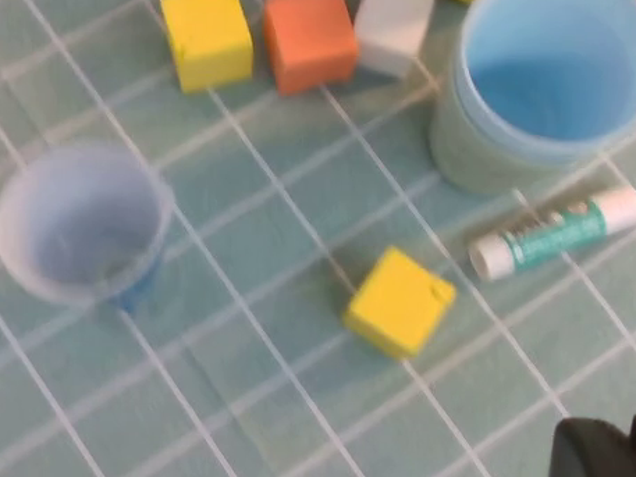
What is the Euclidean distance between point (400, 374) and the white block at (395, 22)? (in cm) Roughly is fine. 17
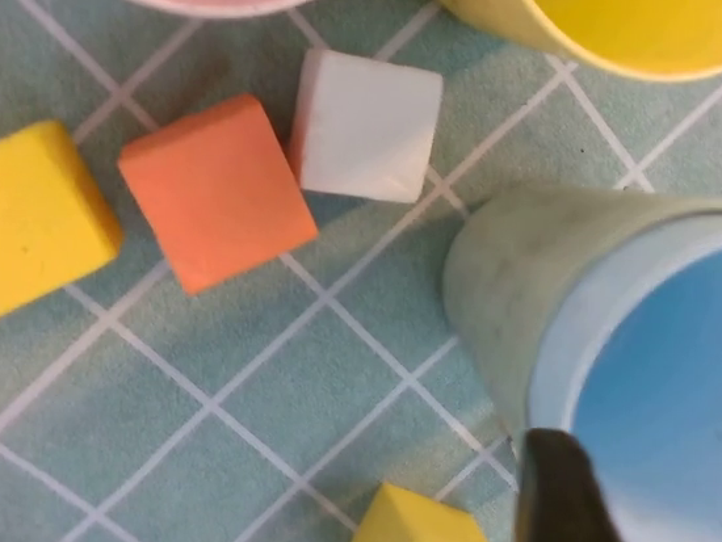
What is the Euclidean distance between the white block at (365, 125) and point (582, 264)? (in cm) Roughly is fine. 7
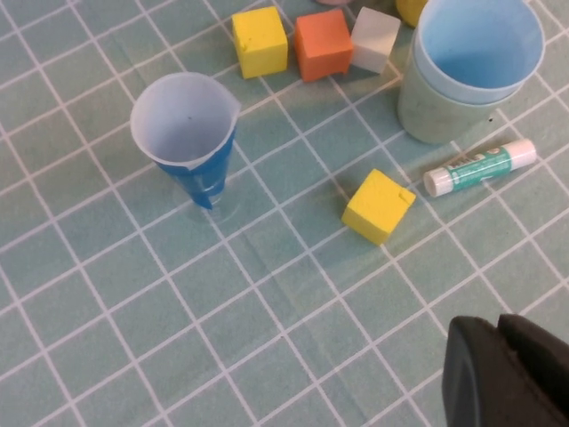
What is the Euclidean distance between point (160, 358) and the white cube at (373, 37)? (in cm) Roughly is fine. 28
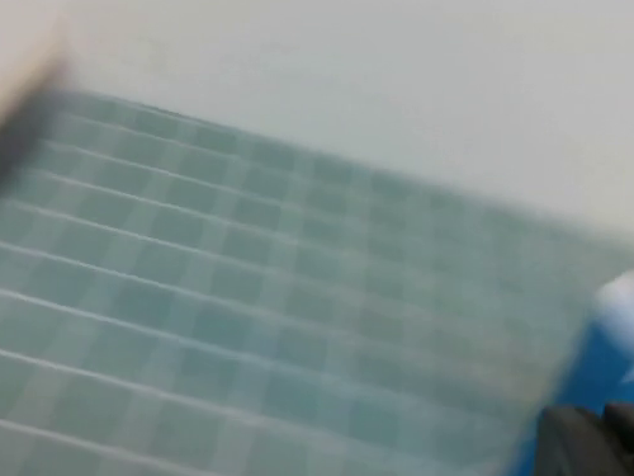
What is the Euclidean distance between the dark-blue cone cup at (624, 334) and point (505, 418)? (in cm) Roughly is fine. 9
